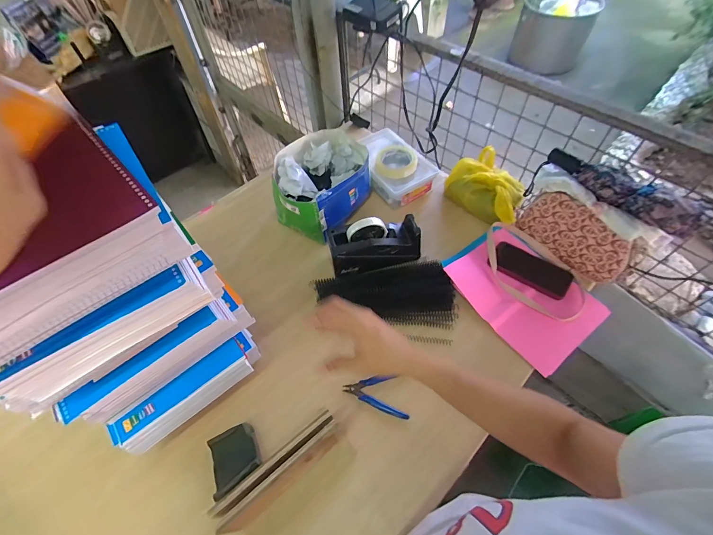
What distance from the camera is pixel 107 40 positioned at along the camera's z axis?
67.74 inches

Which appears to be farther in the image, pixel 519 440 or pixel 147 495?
pixel 147 495

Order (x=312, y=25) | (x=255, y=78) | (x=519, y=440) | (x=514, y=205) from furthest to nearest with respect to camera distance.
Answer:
(x=255, y=78)
(x=312, y=25)
(x=514, y=205)
(x=519, y=440)

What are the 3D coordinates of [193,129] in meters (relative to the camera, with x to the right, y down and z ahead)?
(-1.150, -0.969, 2.378)

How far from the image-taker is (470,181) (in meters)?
0.831

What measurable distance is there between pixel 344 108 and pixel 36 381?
3.529 feet

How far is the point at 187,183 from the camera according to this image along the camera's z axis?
244.5 centimetres

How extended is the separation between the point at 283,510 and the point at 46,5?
2562mm

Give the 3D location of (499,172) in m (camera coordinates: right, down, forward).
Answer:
(0.352, -0.235, 0.830)

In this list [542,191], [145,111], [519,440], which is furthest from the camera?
[145,111]

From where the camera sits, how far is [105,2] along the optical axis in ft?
5.304

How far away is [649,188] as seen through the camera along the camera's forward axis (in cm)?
62.7

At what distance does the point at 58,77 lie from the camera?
167.2 cm

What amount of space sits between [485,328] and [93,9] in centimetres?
234.7

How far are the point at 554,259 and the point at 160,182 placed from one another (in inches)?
96.79

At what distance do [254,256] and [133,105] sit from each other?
70.21 inches

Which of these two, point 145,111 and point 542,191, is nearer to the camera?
point 542,191

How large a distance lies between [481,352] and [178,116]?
8.025ft

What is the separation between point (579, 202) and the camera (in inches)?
26.76

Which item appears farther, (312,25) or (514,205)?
(312,25)

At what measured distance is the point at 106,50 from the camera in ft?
5.717

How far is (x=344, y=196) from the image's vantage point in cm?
78.4

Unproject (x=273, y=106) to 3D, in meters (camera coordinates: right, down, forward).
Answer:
(-0.365, -0.708, 1.481)
